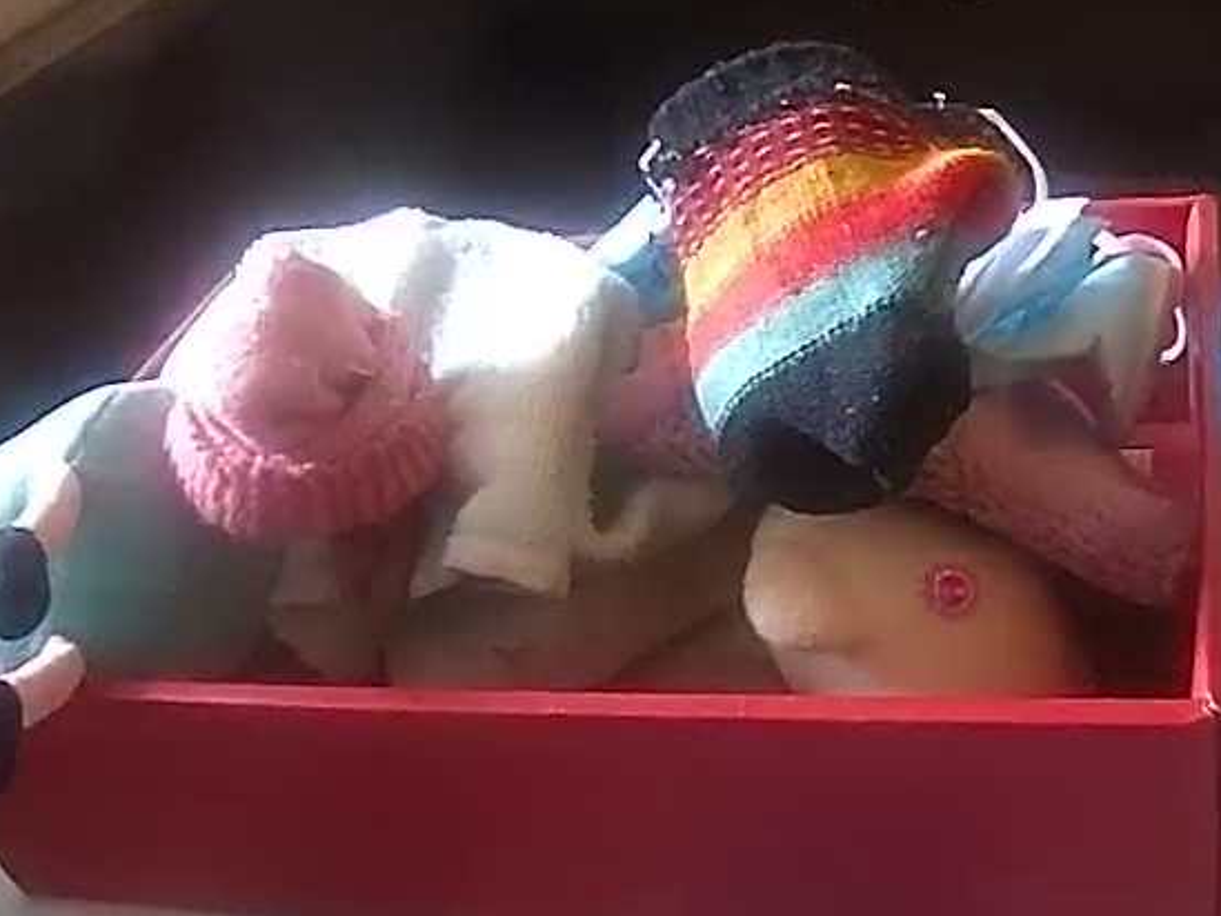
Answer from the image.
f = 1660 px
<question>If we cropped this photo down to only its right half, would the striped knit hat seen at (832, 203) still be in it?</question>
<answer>yes</answer>
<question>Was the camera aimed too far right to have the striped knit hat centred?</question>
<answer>no</answer>
